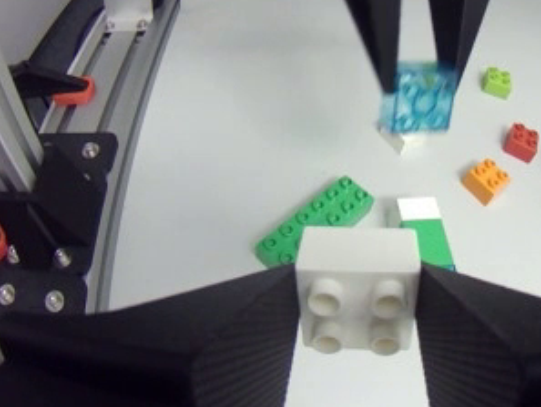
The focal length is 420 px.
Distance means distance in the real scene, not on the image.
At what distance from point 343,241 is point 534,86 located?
1.611 feet

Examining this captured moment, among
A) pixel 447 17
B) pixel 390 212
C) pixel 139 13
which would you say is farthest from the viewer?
pixel 139 13

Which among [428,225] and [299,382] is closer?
[299,382]

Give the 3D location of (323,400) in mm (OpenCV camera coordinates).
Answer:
(28, 127, 245)

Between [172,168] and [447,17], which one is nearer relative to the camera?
[447,17]

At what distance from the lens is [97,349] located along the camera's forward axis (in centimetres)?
4.5

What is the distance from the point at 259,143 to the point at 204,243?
0.358ft

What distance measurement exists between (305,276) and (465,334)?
0.158 ft

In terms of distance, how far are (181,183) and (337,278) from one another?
258 mm

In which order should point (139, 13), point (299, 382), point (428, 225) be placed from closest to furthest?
1. point (299, 382)
2. point (428, 225)
3. point (139, 13)

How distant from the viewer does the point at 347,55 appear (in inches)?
17.76

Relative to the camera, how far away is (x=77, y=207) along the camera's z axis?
24.7 centimetres

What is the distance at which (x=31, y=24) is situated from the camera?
154.2 centimetres

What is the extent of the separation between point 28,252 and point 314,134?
10.33 inches

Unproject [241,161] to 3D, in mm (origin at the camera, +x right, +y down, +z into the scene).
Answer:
(-25, -35, 355)

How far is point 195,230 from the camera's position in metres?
0.315

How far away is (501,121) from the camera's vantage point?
0.399m

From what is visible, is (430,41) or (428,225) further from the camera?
(430,41)

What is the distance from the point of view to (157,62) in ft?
1.357

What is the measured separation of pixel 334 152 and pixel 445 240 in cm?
13.2

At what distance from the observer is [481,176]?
32.8cm

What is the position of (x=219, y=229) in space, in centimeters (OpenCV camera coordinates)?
(-3.9, 2.0, 31.7)

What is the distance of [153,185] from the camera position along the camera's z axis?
33.8cm
